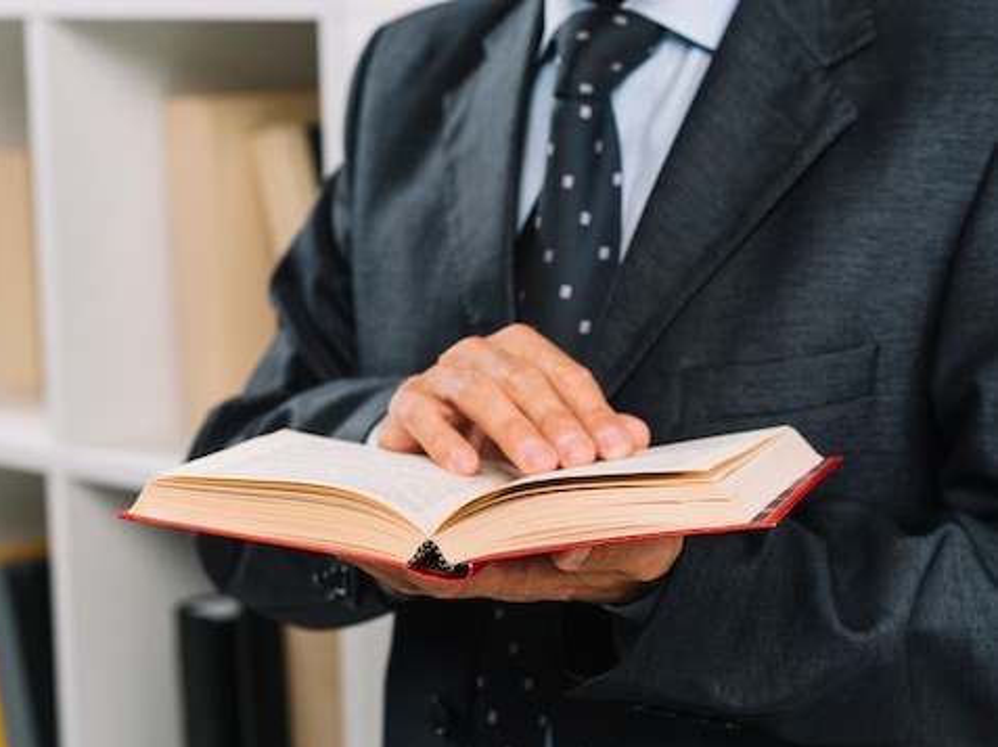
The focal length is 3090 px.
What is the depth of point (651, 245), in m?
1.61
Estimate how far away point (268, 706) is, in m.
2.21
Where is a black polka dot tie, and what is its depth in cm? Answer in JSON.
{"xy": [570, 323], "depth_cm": 166.6}
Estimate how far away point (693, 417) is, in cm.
161.5
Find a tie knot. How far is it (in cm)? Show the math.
Position in the image: (601, 51)
Opposite edges: (557, 78), (651, 21)
Size in the image = √((651 − 557)² + (78 − 21)²) = 110 px
True size ≈ 5.9 cm
Distance = focal length × true size ÷ size in the image = 3090 × 5.9 ÷ 110 = 165.7 cm
